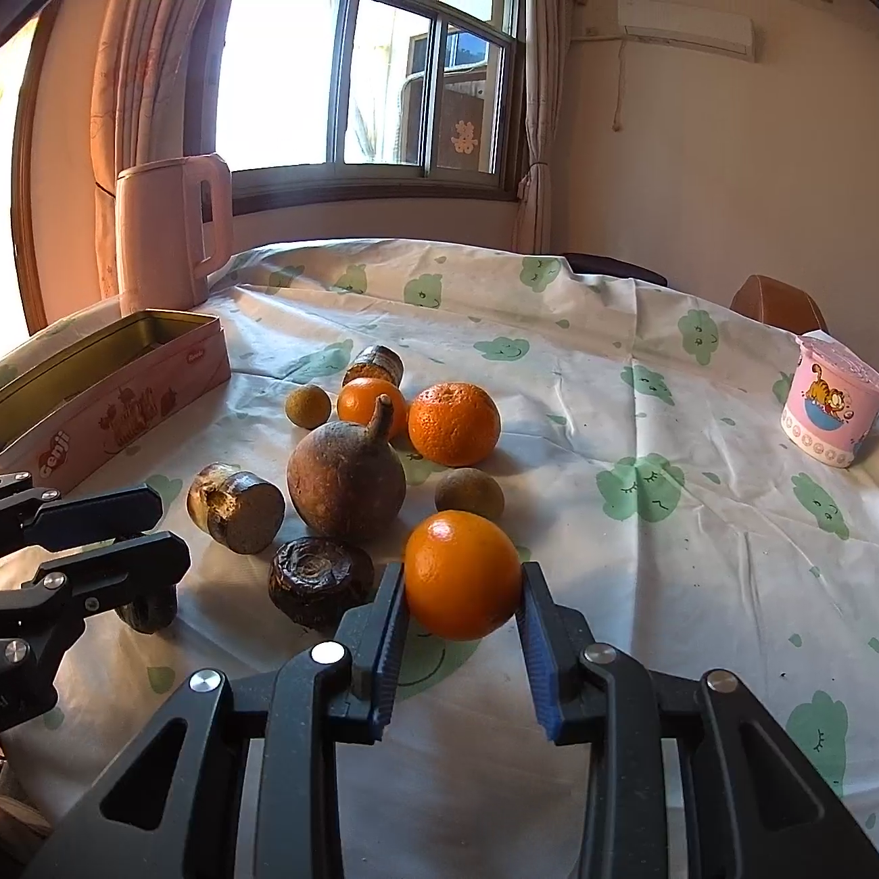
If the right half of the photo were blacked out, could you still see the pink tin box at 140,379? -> Yes
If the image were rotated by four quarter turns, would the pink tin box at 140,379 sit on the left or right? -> Left
